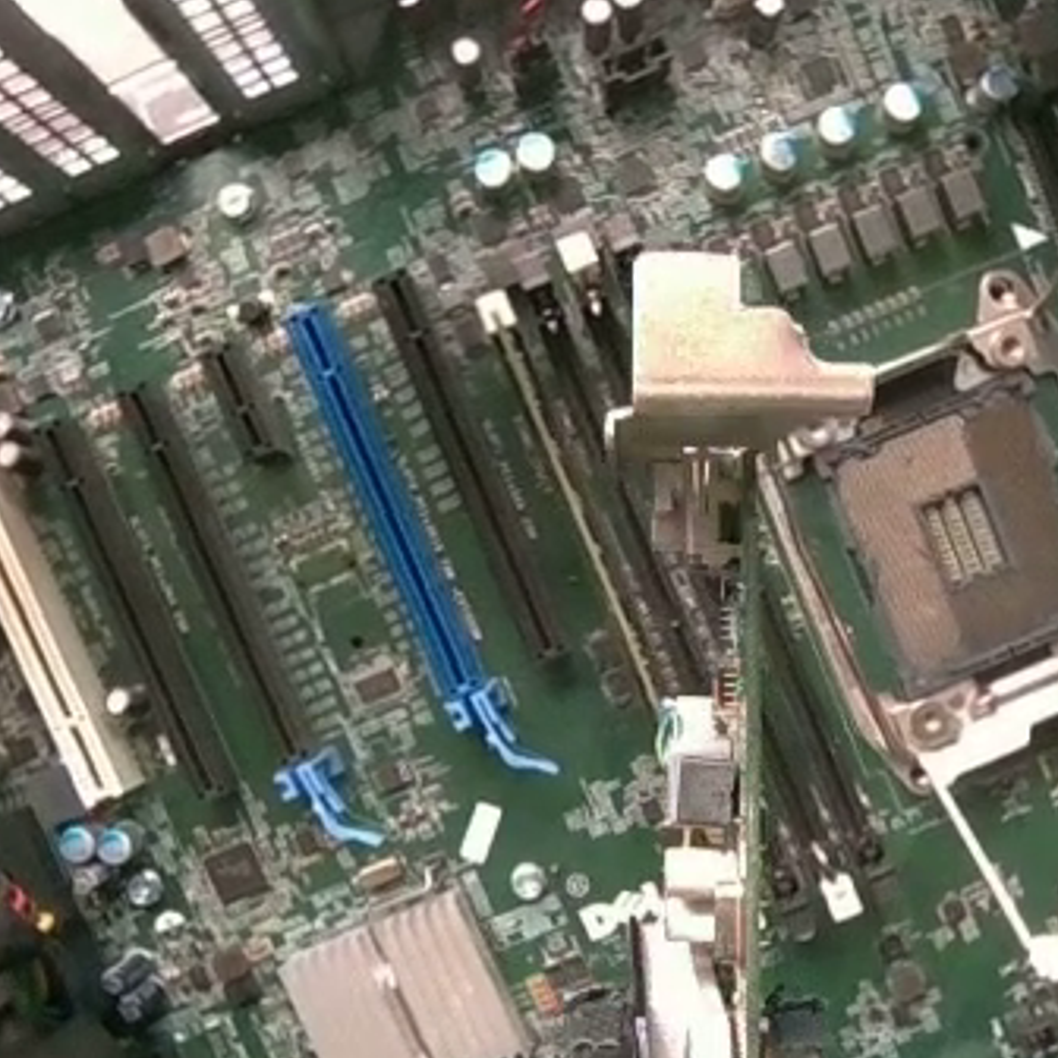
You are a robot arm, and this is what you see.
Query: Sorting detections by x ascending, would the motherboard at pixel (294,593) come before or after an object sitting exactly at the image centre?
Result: Before.
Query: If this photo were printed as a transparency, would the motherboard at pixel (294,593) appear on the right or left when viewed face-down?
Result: Right.
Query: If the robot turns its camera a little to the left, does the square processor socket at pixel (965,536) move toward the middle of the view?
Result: No.
